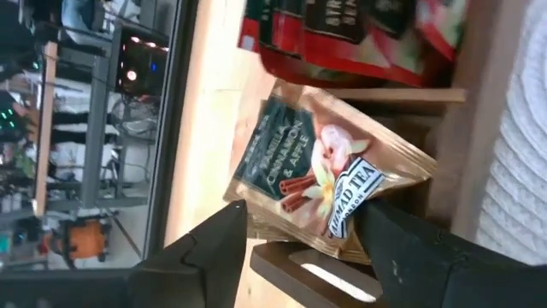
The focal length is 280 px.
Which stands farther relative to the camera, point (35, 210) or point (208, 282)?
point (35, 210)

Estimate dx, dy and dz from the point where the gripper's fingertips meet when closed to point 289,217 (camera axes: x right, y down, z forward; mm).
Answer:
(-5, 6, 2)

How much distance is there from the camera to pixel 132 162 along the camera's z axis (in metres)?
2.47

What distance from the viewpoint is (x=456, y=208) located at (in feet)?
0.28

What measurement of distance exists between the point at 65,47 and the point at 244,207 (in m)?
2.58

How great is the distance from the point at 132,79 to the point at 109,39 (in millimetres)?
465

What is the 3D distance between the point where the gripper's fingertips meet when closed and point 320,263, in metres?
0.03

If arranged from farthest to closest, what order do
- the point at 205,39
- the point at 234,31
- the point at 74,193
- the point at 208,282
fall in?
the point at 74,193 > the point at 205,39 > the point at 234,31 > the point at 208,282

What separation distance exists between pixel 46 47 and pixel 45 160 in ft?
2.58

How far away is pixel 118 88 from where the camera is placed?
2.00 metres

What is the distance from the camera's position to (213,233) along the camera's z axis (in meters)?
0.07

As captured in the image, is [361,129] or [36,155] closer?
[361,129]

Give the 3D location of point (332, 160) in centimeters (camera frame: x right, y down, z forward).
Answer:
(2.1, 0.1, 10.4)

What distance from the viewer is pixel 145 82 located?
2105 millimetres

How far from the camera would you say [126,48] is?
2.01m

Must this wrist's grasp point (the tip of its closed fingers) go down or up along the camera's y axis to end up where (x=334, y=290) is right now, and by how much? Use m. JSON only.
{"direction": "down", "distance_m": 0.029}

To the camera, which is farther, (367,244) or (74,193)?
(74,193)

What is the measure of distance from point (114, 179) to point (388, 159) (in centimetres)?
283.5

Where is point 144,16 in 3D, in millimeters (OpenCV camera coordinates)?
(-1276, -1355, 2656)

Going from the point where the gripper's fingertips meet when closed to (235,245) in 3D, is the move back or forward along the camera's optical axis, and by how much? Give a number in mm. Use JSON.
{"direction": "back", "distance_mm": 24}

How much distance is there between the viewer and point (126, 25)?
6.666 ft

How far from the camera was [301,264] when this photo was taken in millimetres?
112

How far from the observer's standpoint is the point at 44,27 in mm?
2207

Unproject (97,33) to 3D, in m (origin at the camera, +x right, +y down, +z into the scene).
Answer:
(-1.590, -1.098, 2.447)

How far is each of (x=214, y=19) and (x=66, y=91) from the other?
236.8 cm

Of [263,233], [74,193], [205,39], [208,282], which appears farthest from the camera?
[74,193]
